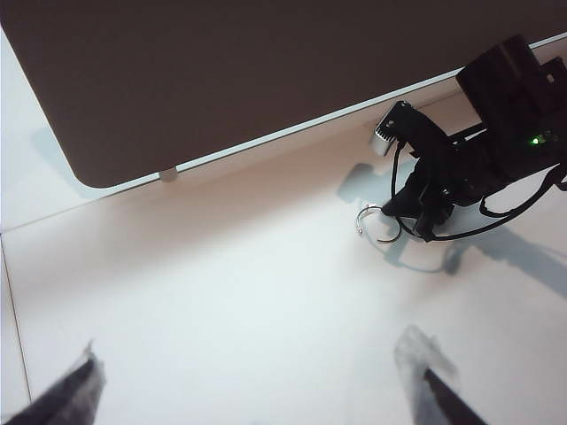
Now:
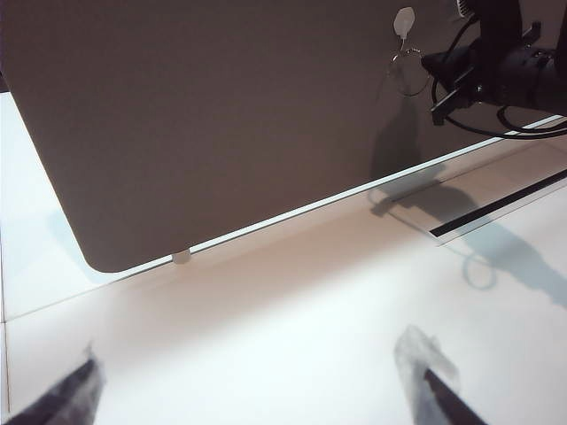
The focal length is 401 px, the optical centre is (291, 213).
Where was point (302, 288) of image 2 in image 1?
[284, 205]
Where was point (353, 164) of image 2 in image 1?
[337, 86]
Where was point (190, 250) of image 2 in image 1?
[177, 168]
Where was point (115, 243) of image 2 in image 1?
[103, 158]
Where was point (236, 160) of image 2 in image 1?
[220, 78]
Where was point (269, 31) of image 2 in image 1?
out of view
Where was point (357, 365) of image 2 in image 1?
[332, 272]
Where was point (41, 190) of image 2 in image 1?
[22, 108]
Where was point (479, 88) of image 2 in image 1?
moved
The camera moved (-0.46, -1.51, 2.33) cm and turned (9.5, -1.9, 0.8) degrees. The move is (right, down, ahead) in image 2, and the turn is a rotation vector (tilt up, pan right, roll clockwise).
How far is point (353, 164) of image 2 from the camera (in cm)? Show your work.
In image 1: (337, 86)
Lens distortion: small
Without the rotation = (337, 86) rotated by (-9.5, 1.9, -0.8) degrees = (347, 155)
Shift in y = 155 − 164 = -9 px, too small to triangulate
Depth by eye ≈ 56.8 cm
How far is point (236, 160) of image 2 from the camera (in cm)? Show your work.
In image 1: (220, 78)
Lens distortion: small
Without the rotation = (220, 78) rotated by (-9.5, 1.9, -0.8) degrees = (235, 150)
Shift in y = 150 − 160 = -10 px
Pixels from centre = 150 − 213 = -63 px
Depth = (focal length × move down − pixels from centre × move ahead) / shift = (401 × (-1.51) − (-63) × 2.33) / (-10) = (-605.51 − (-146.79)) / (-10) = -458.72 / (-10) = 45.9 cm
